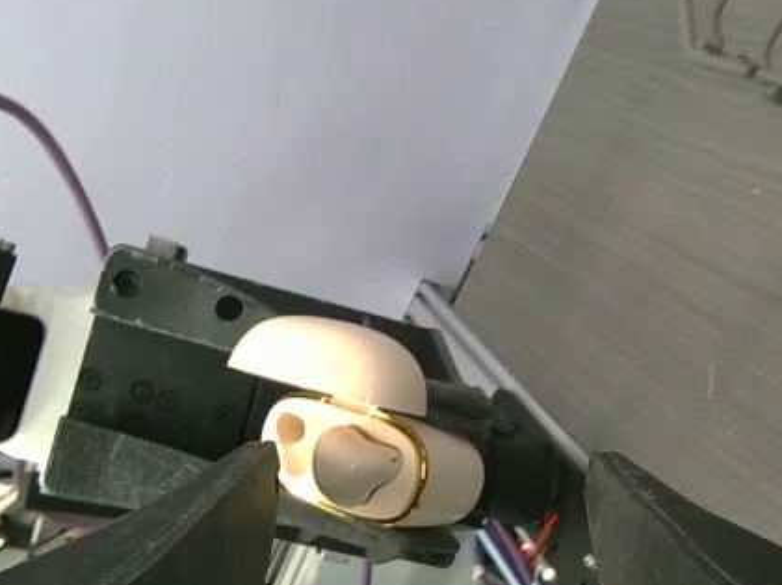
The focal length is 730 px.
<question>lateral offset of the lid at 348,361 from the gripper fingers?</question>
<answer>15mm to the left</answer>
